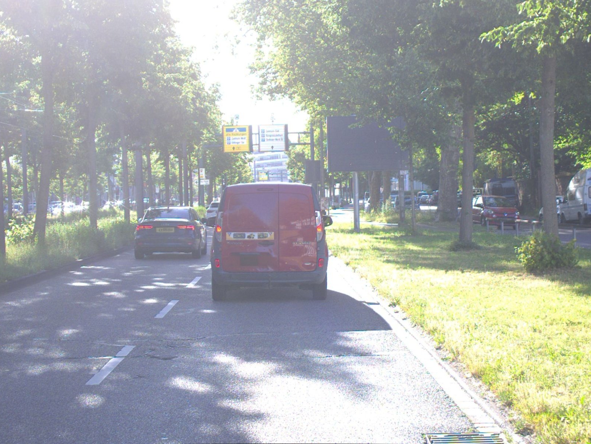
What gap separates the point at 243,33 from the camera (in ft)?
184

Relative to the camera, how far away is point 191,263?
30.6m

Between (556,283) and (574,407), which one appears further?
(556,283)

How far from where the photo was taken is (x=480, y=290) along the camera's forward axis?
19.3 meters

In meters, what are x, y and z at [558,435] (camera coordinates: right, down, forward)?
(1.61, 1.30, 7.79)

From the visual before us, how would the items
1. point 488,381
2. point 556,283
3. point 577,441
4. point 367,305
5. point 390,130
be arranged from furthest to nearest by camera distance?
point 390,130
point 556,283
point 367,305
point 488,381
point 577,441

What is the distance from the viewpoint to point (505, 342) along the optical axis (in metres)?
12.3

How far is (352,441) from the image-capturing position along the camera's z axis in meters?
8.19

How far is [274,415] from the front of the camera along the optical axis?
359 inches

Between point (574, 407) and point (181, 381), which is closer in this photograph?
point (574, 407)

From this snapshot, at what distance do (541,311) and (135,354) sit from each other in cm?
507

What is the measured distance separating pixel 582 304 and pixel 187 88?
36741 millimetres

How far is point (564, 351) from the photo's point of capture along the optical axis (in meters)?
11.5

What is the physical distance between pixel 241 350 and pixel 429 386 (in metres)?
2.93

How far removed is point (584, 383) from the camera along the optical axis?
9.59 metres

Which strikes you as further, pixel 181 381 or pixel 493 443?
pixel 181 381

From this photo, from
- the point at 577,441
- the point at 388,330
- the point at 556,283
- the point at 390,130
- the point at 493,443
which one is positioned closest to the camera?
the point at 577,441

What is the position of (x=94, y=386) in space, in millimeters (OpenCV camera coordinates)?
(-1679, 1359, 10538)

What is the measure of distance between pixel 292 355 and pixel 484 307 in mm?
4098

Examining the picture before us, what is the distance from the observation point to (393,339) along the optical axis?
1399cm

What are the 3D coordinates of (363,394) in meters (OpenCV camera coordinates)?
(0.55, 1.37, 10.18)

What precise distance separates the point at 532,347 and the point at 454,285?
27.0ft

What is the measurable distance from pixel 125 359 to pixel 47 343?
1.74 metres
